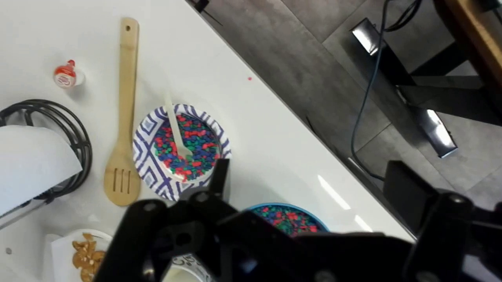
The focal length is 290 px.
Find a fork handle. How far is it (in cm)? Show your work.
Location: (130, 26)
Edge pixels: (126, 140), (130, 17)
Apparent size = sqrt((130 - 126)^2 + (140 - 17)^2) = 123 px
Actual size ≈ 18.5 cm
Depth = focal length * actual size / apparent size = 290 * 18.5 / 123 = 43.6 cm
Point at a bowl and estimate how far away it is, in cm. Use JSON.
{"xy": [168, 183], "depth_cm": 45.7}
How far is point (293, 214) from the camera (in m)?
0.41
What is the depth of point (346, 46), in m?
1.19
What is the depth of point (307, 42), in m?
1.21
